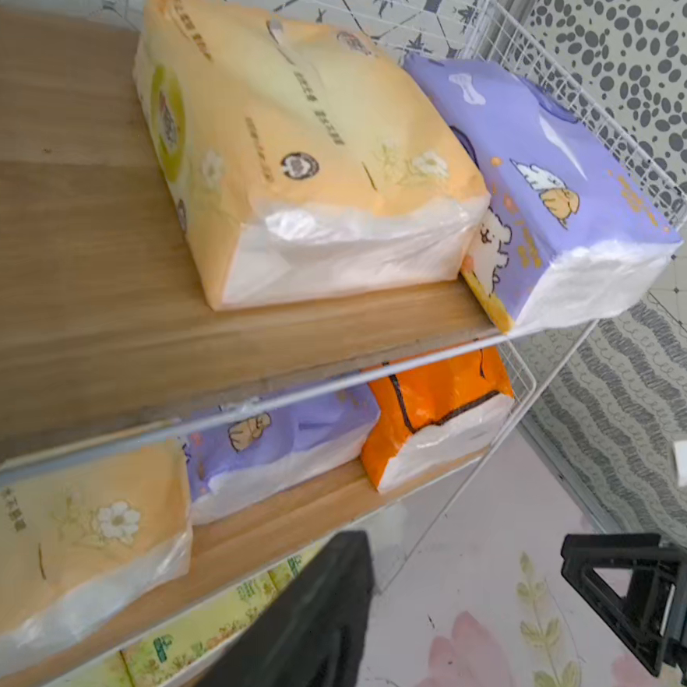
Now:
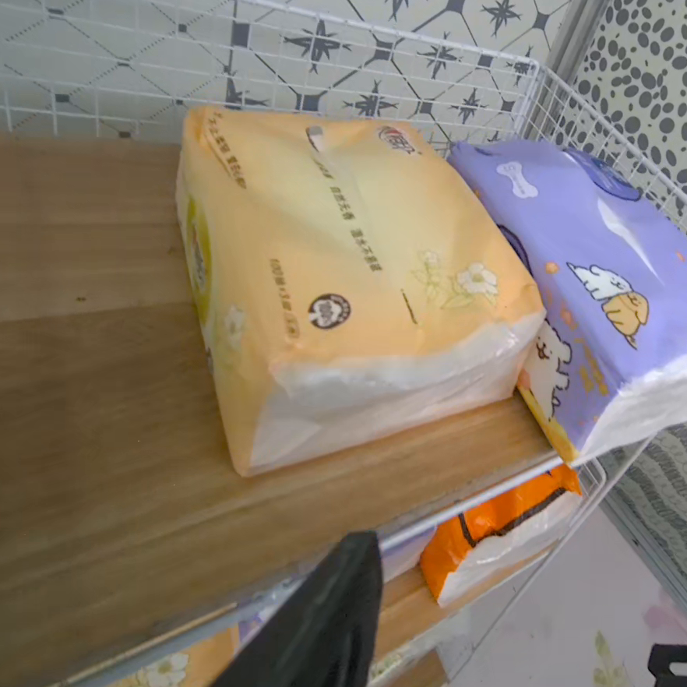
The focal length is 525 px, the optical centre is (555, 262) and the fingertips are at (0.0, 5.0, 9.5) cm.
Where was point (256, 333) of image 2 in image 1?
[235, 172]
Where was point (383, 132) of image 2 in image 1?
[341, 35]
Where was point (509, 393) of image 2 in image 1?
[454, 276]
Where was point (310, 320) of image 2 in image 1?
[282, 171]
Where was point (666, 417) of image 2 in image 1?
[590, 304]
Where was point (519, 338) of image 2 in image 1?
[467, 213]
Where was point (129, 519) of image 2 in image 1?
[114, 329]
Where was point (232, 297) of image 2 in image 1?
[209, 145]
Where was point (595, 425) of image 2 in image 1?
[529, 297]
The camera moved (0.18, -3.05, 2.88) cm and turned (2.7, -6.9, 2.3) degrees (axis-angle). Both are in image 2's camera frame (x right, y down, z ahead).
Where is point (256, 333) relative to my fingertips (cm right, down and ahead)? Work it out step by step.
Same point in image 1: (235, 172)
Lens distortion: small, but non-square pixels can throw off triangulation
Depth: about 13.8 cm
Right of the camera: about -7.9 cm
Down from the camera: about 1.7 cm
From the fingertips = (right, down, depth) - fingertips = (-7.9, 1.7, 13.8) - (0.0, 5.0, 9.5) = (-7.9, -3.3, 4.3) cm
Between the fingers? no
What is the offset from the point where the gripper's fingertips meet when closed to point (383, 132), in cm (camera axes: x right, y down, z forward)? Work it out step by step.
Same point in image 1: (341, 35)
Lens distortion: small, but non-square pixels can throw off triangulation
Depth: about 23.1 cm
Right of the camera: about -7.6 cm
Down from the camera: about -5.4 cm
From the fingertips = (right, down, depth) - fingertips = (-7.6, -5.4, 23.1) - (0.0, 5.0, 9.5) = (-7.6, -10.4, 13.6) cm
Between the fingers? no
